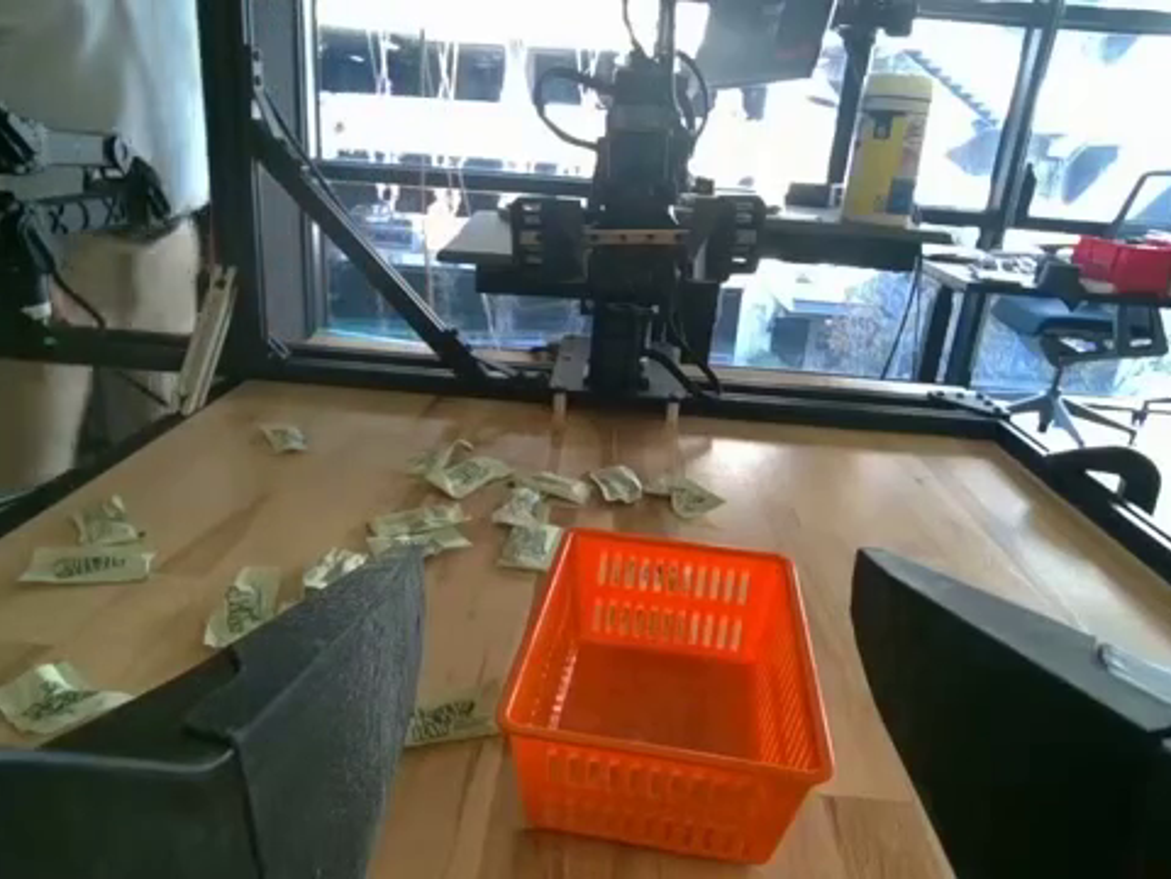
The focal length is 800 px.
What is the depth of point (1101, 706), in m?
0.064
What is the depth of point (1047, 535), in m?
0.574
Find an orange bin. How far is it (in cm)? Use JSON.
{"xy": [662, 704], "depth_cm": 37.0}
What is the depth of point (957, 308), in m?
2.137
